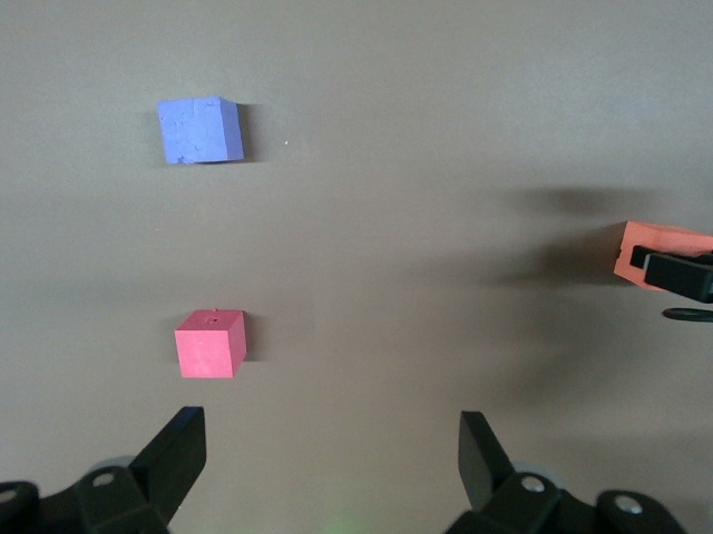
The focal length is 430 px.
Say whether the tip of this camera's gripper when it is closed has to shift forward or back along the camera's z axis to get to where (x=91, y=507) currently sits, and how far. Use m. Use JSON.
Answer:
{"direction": "back", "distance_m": 0.071}

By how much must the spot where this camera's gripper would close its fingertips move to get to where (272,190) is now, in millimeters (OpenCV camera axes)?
(-89, -154, 324)

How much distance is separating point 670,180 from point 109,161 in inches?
24.70

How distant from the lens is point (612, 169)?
0.475 meters

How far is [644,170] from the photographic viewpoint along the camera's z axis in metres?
0.475

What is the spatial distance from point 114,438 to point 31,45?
0.487 metres

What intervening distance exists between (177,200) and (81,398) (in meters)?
0.309

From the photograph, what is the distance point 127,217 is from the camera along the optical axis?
0.499 meters

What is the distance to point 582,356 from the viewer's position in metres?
0.540

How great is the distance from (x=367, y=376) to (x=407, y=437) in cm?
10.7

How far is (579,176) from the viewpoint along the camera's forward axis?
0.477m

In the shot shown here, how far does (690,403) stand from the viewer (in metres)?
0.556

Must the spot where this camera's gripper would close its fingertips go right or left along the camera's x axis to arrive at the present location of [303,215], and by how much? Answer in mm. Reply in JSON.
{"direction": "left", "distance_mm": 54}

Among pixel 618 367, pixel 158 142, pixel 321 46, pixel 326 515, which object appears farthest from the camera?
pixel 326 515

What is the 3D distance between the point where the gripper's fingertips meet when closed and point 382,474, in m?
0.486

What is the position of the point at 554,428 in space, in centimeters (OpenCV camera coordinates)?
(25.8, 20.9, 57.0)

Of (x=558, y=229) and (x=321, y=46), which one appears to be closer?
(x=321, y=46)

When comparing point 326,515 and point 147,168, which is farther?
point 326,515

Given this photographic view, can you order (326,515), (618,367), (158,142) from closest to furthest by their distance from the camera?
1. (158,142)
2. (618,367)
3. (326,515)

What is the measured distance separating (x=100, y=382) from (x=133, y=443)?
0.325 feet

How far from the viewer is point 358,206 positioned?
491 millimetres

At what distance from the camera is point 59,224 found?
19.78 inches

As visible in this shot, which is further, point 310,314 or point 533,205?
point 310,314

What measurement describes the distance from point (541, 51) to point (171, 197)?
432 mm

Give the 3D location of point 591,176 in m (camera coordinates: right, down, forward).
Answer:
(0.257, -0.106, 0.477)

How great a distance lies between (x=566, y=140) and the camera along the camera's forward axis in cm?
46.7

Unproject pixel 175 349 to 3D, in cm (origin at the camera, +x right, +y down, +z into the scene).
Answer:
(-23.5, 10.0, 54.7)
